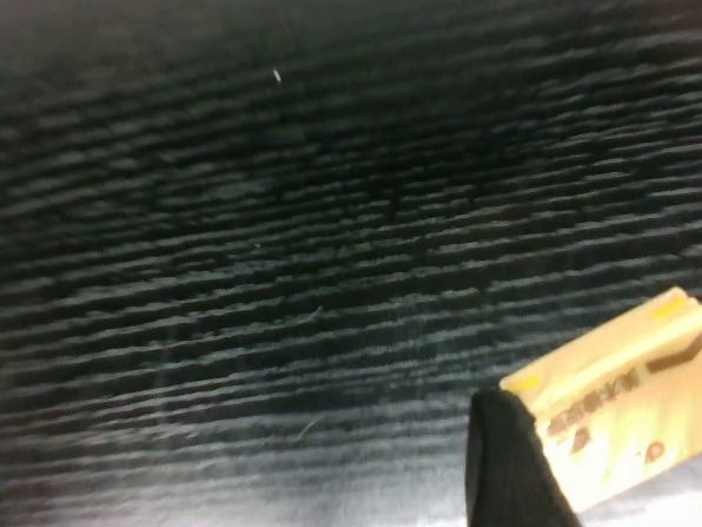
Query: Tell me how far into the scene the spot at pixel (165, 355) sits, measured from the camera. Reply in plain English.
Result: Somewhere near 7 in.
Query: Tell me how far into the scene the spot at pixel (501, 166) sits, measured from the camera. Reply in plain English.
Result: Somewhere near 7 in.
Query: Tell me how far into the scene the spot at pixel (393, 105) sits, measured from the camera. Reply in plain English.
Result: Somewhere near 7 in.
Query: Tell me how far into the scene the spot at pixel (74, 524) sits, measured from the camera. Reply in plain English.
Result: Somewhere near 8 in.
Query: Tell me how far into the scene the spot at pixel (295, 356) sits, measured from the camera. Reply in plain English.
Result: Somewhere near 7 in.
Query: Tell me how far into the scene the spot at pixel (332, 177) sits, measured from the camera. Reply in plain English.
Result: Somewhere near 7 in.
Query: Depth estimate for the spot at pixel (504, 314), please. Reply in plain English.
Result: Its depth is about 7 in.
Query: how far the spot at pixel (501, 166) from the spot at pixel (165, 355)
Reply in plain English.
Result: I'd say 4 in.
